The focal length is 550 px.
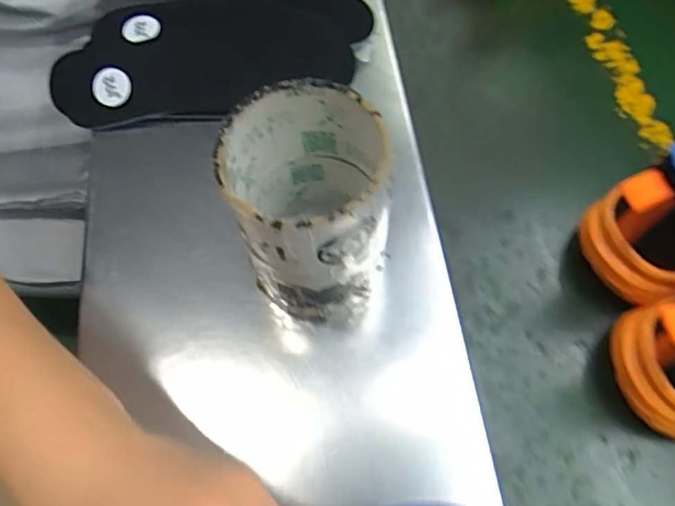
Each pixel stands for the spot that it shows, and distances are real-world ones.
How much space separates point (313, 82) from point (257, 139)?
0.044m

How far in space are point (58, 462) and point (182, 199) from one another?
0.248 metres

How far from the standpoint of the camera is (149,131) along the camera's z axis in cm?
41.9

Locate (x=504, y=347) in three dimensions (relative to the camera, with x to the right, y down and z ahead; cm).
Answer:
(10.8, 6.1, 35.3)

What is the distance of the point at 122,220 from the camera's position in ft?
1.285

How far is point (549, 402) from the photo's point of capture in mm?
336

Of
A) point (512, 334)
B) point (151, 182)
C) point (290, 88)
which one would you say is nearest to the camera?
point (290, 88)

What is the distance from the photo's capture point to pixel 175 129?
420 millimetres

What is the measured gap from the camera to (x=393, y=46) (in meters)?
0.464

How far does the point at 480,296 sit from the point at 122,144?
28.2 centimetres

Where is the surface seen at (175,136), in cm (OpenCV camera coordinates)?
(-12.1, -8.8, 41.9)

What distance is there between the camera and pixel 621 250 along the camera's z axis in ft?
1.111

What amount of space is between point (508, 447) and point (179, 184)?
284 mm

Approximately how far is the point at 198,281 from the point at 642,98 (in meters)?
0.378

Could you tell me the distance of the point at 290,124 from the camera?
0.298 m

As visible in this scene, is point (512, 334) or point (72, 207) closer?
point (512, 334)

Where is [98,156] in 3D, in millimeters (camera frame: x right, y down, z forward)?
(-175, -70, 410)

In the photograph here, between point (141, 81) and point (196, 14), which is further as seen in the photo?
point (196, 14)

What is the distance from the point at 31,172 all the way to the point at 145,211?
1.751ft

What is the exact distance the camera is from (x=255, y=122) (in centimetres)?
28.4

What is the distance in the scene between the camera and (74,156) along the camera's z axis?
809mm

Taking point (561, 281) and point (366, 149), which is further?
point (561, 281)

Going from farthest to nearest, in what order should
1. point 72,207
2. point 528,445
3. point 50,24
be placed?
point 72,207 > point 50,24 > point 528,445
